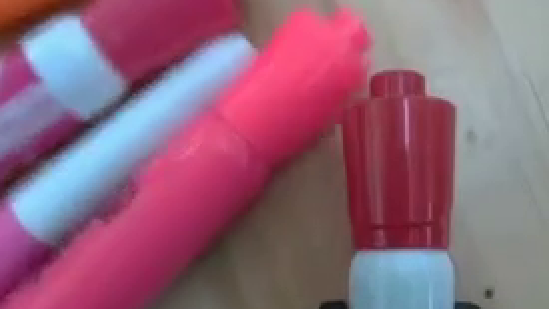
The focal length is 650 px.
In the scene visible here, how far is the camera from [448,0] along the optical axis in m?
0.124

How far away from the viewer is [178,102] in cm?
11.6

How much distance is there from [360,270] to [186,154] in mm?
35

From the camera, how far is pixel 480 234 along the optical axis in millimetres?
118

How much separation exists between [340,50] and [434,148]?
0.082 ft

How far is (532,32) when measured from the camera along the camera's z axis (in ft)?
0.399

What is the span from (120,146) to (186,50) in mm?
20

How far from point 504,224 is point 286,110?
4.6 centimetres

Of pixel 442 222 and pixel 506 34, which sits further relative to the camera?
pixel 506 34

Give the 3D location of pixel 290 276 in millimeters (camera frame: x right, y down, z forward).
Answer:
(3, 23, 121)

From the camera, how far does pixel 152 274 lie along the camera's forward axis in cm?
10.9

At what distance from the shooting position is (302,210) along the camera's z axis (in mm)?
122

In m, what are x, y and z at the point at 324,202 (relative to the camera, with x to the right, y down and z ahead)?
(0.010, 0.009, 0.122)

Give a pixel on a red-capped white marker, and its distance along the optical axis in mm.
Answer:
(400,252), 94 mm

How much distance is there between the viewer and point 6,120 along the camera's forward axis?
114 mm

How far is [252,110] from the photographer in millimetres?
110
